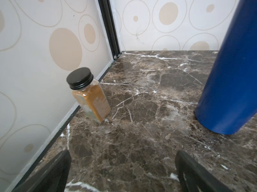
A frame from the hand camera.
- the spice jar at [90, 98] depth (from camera): 19.2 cm
- the spice jar at [90, 98] left/right of gripper: left
